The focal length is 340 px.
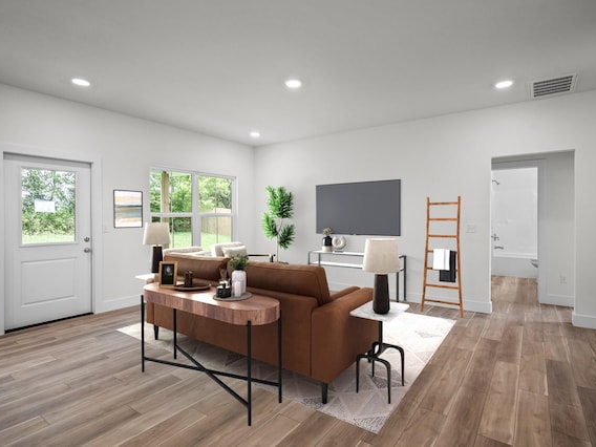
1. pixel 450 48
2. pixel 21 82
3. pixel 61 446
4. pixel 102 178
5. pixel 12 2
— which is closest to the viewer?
pixel 61 446

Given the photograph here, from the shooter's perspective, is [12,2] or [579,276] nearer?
[12,2]

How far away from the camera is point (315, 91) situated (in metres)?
4.01

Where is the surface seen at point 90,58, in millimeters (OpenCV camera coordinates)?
(-1916, -1531, 3218)

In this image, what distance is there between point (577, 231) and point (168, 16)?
15.5ft

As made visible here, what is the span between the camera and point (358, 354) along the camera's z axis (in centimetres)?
267

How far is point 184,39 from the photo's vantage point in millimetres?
2869

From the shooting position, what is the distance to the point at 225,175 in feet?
21.2

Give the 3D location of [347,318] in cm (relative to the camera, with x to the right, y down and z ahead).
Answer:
(37, 69, 249)

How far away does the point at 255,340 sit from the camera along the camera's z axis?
2618 mm

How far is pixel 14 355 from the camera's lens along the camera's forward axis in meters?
3.26

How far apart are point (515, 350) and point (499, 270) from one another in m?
4.77

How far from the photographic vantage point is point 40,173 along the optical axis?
419 centimetres

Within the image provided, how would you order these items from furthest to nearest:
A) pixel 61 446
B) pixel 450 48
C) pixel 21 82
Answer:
pixel 21 82 → pixel 450 48 → pixel 61 446

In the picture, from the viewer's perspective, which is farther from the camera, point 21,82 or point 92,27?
point 21,82

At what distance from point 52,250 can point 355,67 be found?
4.14 metres

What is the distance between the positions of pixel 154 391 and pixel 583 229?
4718 millimetres

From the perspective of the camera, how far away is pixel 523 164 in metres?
5.29

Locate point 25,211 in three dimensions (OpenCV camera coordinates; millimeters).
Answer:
(-3177, -141, 4078)

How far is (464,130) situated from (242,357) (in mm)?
4096

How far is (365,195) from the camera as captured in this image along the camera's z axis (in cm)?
561

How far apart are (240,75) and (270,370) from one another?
2862 millimetres

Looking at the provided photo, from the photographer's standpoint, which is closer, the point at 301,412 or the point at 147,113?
the point at 301,412
